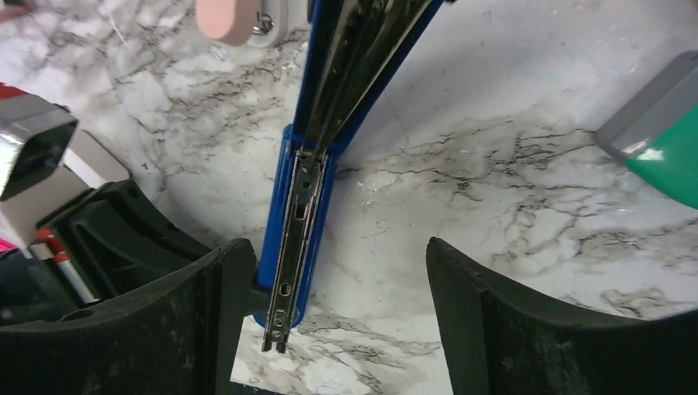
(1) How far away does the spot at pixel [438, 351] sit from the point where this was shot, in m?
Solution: 0.231
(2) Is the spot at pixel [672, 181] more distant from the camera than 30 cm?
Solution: no
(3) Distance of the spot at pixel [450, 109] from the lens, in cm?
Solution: 17.4
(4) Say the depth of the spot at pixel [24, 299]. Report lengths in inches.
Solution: 7.8
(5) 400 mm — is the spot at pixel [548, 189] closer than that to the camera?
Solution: yes
